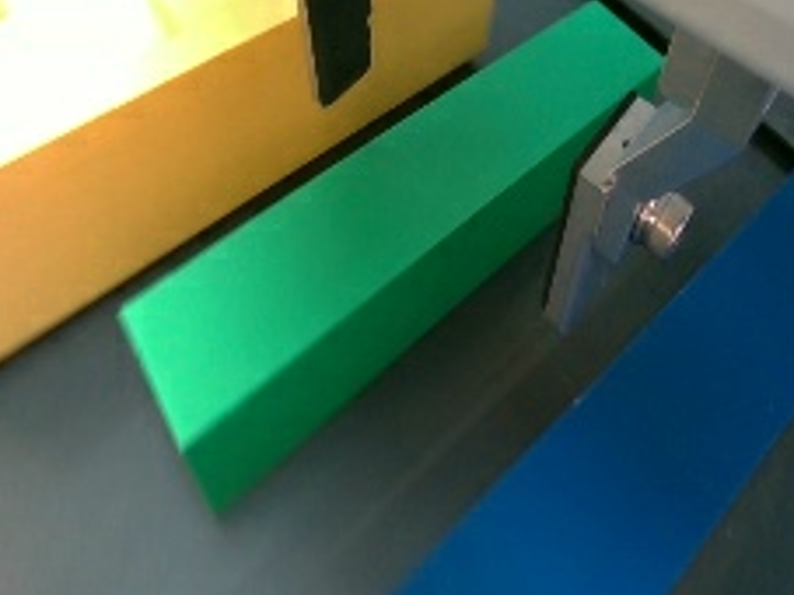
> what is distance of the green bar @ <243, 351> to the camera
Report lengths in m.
I'd say 0.139m.
